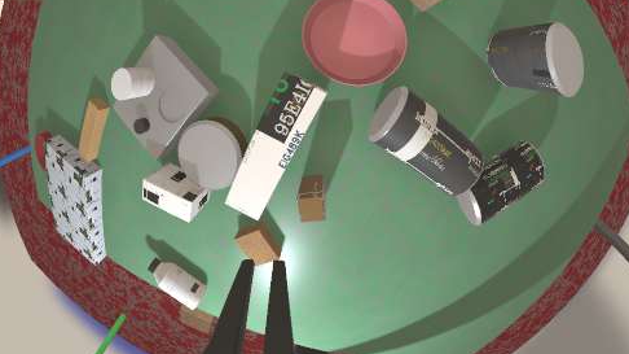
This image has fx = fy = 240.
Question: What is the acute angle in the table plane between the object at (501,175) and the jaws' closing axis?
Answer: 31°

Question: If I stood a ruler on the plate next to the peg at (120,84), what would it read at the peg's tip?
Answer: 4.1cm

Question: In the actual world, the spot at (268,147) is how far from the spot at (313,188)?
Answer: 8.1cm

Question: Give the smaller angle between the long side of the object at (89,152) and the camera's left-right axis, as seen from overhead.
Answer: 49°

